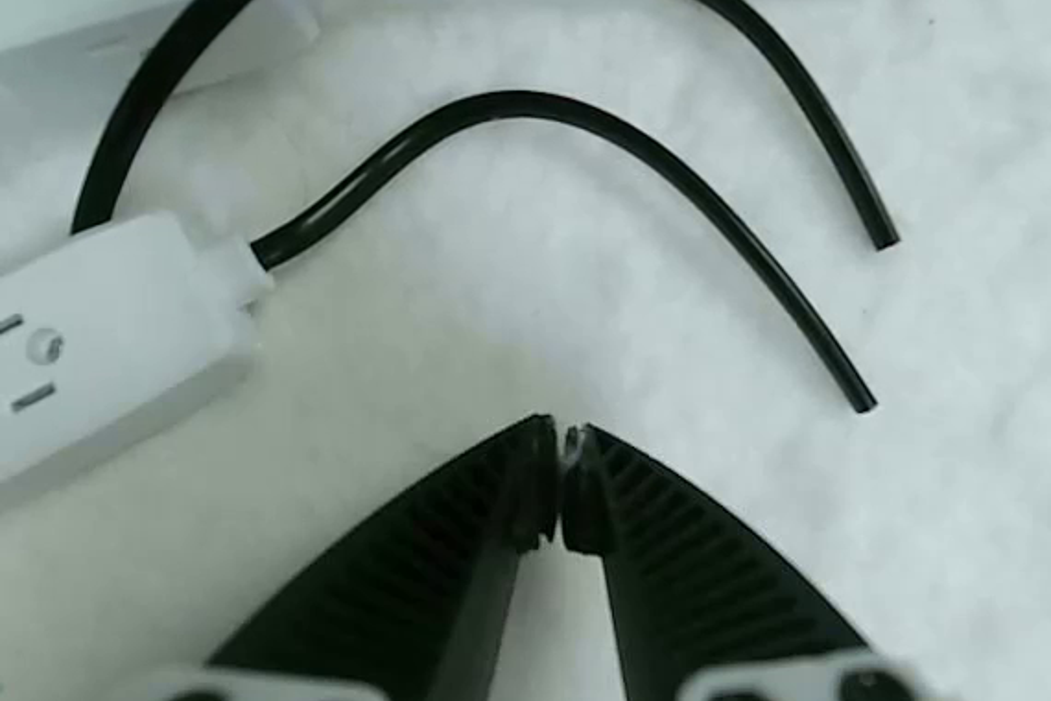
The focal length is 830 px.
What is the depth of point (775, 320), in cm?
13.7
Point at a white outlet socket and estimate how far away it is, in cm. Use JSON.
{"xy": [102, 342], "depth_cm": 12.4}
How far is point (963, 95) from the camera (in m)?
0.139
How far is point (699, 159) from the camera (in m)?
0.140
